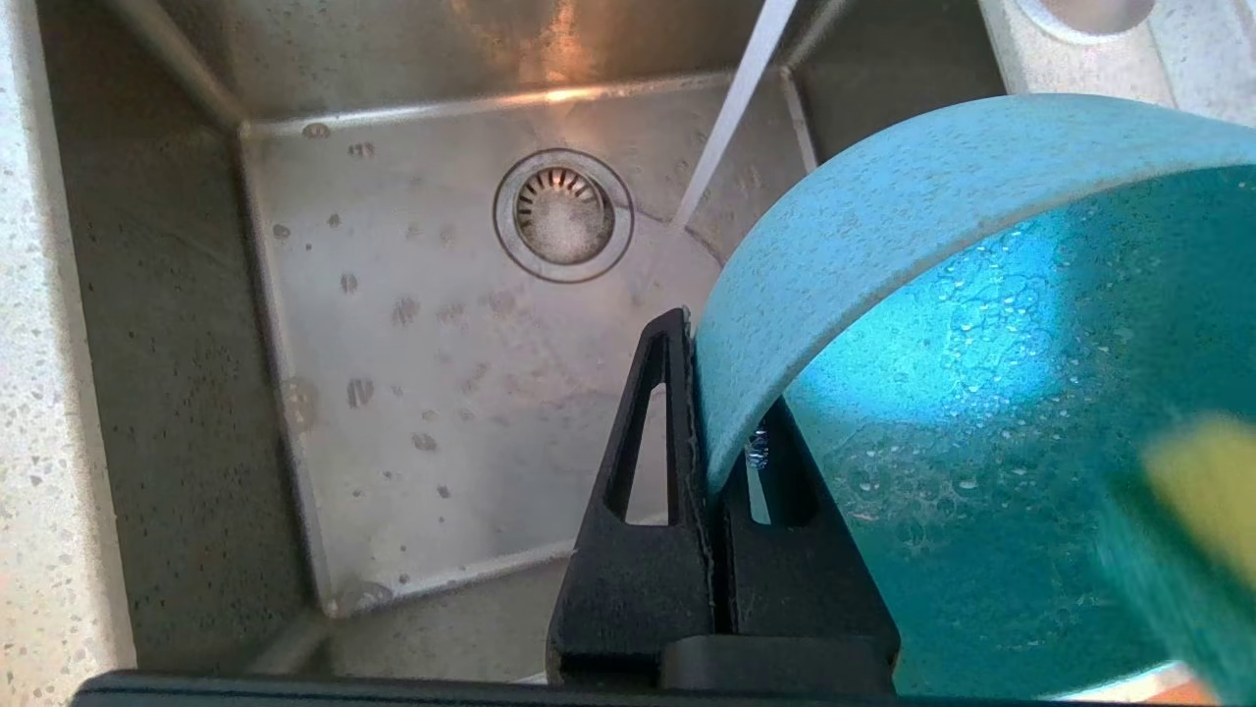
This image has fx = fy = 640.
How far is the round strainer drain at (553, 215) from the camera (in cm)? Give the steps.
Physical size ≈ 11.2 cm
Edges: (495, 215), (632, 215)
Size in the image = 632 - 495 = 137 px
Distance = focal length * physical size / size in the image = 640 * 11.2 / 137 = 52.3 cm
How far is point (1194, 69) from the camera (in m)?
0.394
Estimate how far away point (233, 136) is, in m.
0.452
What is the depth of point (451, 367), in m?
0.486
